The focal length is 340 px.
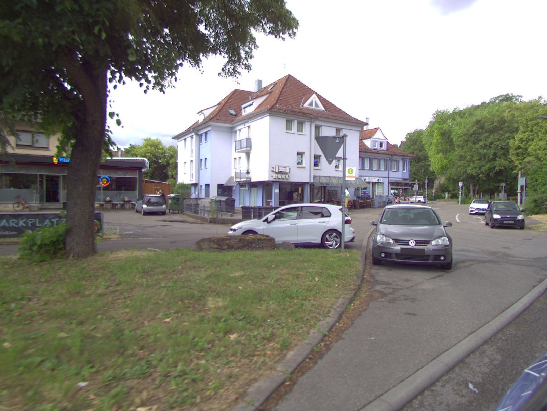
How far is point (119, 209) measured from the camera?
26593 mm

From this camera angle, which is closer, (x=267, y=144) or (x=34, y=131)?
(x=34, y=131)

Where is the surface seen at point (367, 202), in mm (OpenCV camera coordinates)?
(10991, -327, 40217)

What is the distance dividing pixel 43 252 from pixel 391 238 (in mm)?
7884

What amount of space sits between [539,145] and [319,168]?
20.7 metres

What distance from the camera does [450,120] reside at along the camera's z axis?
76.3m

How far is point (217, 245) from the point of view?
356 inches

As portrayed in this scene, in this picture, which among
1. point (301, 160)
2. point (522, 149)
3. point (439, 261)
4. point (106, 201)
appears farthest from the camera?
point (522, 149)

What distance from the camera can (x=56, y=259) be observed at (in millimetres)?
7312

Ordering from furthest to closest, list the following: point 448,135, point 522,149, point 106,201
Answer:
point 448,135 > point 522,149 > point 106,201

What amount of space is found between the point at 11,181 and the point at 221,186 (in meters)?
19.5

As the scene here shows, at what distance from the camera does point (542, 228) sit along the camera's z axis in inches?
673

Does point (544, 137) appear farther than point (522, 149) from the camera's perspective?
No

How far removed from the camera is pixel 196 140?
39.5 meters

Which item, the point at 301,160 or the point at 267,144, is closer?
the point at 267,144

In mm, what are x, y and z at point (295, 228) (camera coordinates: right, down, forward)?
(701, 715, 10846)

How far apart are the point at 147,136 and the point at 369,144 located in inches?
1290

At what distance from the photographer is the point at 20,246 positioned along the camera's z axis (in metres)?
7.87

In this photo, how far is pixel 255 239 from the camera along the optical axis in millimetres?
9244

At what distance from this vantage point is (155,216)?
22.6 m

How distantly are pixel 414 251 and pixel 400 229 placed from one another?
0.63m

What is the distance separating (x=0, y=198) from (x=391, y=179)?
4521 centimetres

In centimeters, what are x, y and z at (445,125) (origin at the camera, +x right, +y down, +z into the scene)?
(3822, -1713, 7665)
